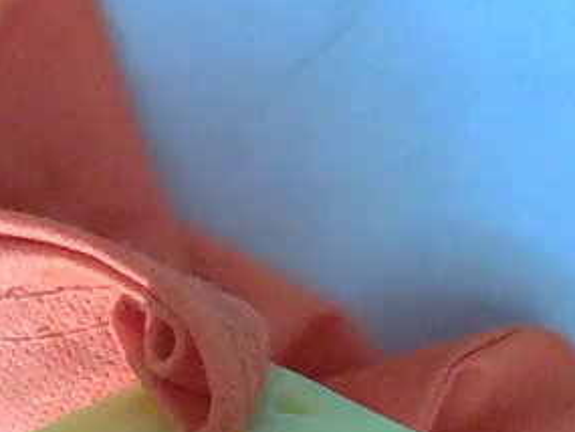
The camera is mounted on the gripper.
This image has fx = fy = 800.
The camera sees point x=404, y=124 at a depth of 20 centimetres.
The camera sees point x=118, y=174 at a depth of 21 centimetres.
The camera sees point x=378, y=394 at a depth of 20 centimetres.
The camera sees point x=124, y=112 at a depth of 21 centimetres.
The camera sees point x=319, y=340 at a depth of 21 centimetres.
